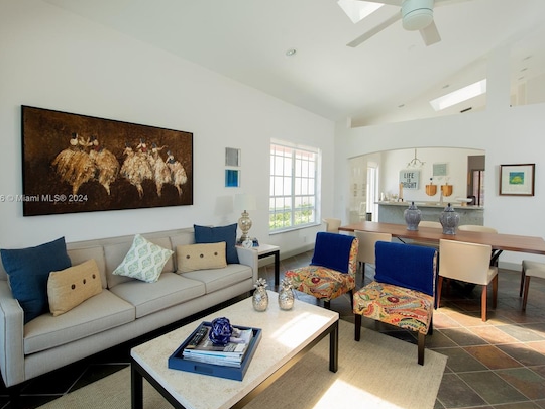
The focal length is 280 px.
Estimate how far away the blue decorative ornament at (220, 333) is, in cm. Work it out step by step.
Edge pixels: (220, 317), (220, 346)
True size ≈ 16.7 cm
Size in pixels = 346 - 317 = 29 px
Distance = focal length × true size / size in pixels = 280 × 16.7 / 29 = 161.2 cm
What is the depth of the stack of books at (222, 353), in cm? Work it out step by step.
Edge pixels: (188, 342), (248, 348)
True size ≈ 32.3 cm
Size in pixels = √((248 - 188)² + (348 - 342)²) = 60 px
Distance = focal length × true size / size in pixels = 280 × 32.3 / 60 = 150.7 cm
